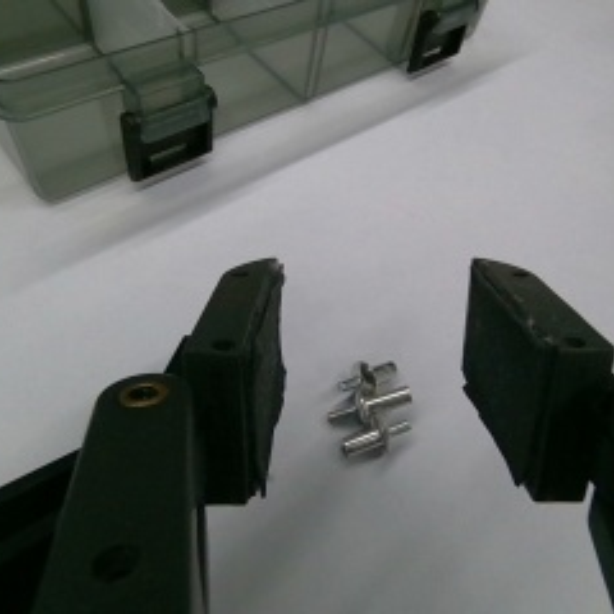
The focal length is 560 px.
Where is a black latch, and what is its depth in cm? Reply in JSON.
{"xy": [170, 136], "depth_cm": 16.0}
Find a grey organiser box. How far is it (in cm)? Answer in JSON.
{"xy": [111, 83], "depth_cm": 13.7}
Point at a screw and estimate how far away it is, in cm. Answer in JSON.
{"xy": [369, 377], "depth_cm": 14.2}
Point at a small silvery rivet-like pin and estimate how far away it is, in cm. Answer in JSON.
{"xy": [369, 441], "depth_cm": 13.5}
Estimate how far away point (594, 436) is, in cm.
7.9
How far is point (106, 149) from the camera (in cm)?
15.4
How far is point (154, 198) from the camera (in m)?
0.168
